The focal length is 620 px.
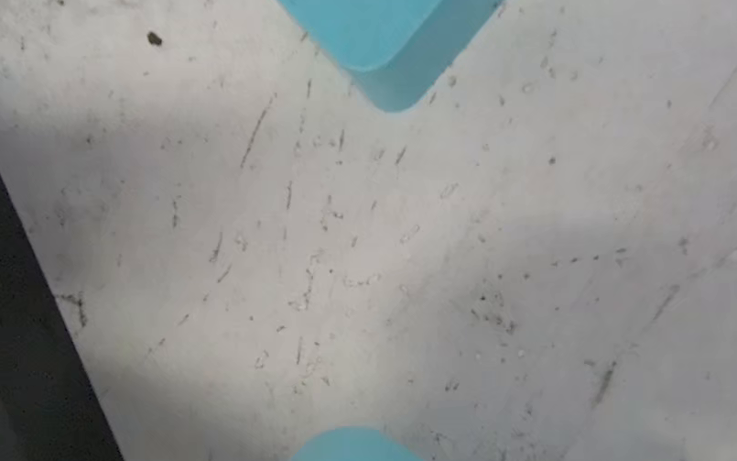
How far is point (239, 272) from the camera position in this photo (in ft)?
0.609

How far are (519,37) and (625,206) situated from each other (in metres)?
0.051

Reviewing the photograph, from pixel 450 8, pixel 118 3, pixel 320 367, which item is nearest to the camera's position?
pixel 450 8

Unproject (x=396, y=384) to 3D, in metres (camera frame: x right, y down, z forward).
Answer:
(0.009, 0.041, 0.171)

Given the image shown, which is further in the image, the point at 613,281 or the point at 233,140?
the point at 233,140

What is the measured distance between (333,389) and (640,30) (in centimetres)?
12.2

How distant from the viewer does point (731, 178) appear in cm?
15.2

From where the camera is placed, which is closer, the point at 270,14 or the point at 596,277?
the point at 596,277

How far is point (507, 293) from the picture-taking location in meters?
0.164

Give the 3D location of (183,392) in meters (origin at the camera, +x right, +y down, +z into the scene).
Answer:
(-0.055, 0.047, 0.188)

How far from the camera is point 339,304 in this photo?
6.96 inches

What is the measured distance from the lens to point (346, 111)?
181mm

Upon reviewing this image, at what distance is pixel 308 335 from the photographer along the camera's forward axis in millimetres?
179

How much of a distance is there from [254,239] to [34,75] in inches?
3.38

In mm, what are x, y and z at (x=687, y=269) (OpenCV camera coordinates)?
(83, 10, 153)

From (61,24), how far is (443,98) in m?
0.120

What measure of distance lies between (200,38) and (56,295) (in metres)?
0.086

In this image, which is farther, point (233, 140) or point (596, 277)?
point (233, 140)

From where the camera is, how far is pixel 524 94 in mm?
168

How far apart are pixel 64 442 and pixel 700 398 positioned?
0.173 meters

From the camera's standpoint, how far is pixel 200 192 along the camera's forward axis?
0.626 ft

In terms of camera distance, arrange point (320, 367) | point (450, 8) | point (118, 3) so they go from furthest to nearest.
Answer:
point (118, 3) → point (320, 367) → point (450, 8)

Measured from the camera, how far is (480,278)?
6.56 inches
